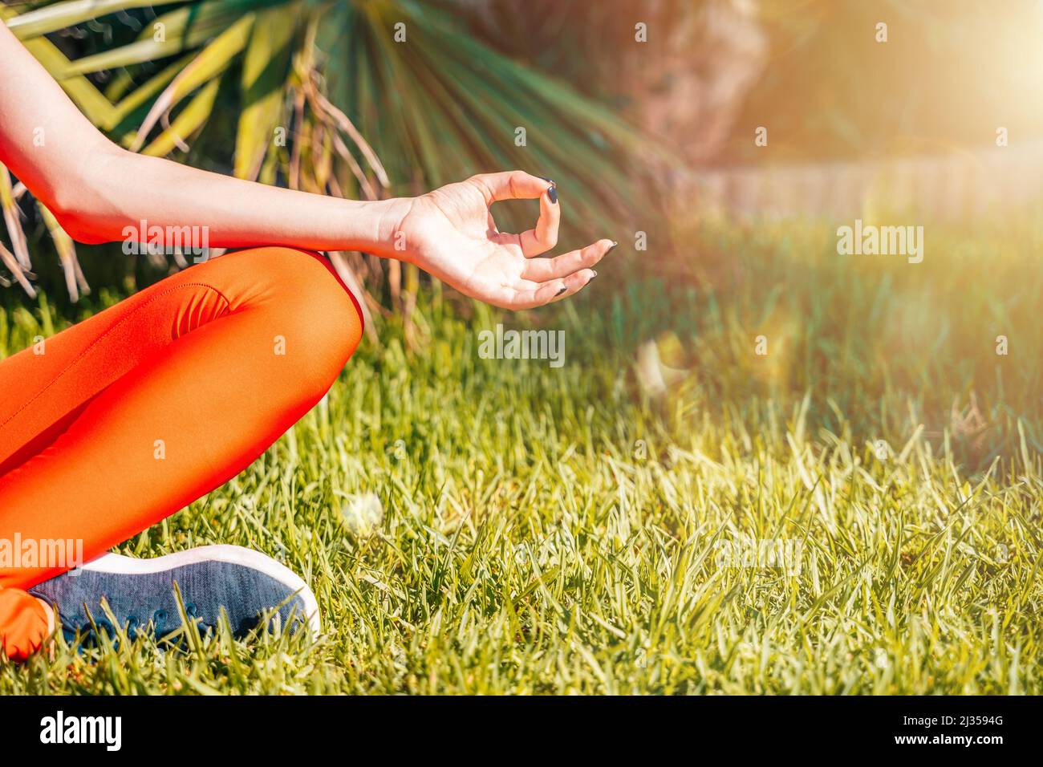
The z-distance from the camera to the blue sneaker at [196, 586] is 1155 mm.
